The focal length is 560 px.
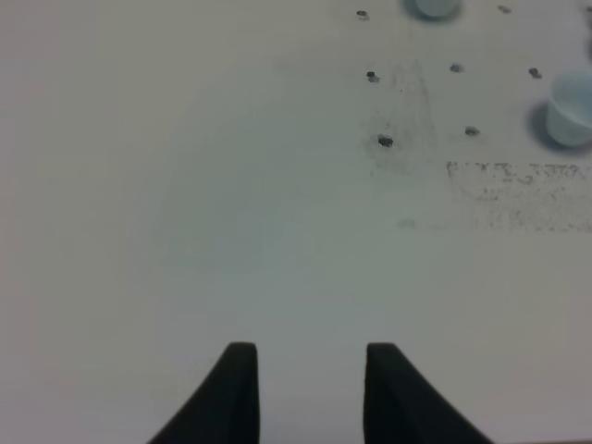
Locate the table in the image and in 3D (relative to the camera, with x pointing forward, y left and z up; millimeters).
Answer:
(186, 186), at (398, 81, 28)

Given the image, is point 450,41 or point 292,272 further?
point 450,41

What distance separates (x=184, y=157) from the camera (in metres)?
0.41

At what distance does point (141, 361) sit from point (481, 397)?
0.20 metres

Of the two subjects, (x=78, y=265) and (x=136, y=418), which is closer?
(x=136, y=418)

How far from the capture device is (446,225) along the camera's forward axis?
1.281 feet

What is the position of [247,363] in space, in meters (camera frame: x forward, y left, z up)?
(0.107, 0.010, -0.026)

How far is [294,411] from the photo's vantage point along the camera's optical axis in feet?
1.05

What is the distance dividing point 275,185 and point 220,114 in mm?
80

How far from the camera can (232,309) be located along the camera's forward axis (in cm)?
35.0

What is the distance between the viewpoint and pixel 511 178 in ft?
1.36

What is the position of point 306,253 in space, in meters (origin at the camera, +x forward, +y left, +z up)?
(0.374, -0.004, -0.019)

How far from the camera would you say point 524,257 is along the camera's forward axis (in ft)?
1.25

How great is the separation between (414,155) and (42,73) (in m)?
0.30

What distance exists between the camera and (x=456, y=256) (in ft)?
1.24

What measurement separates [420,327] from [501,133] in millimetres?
180

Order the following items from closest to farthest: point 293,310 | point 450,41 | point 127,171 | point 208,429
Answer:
point 208,429, point 293,310, point 127,171, point 450,41

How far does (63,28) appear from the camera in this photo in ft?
1.57
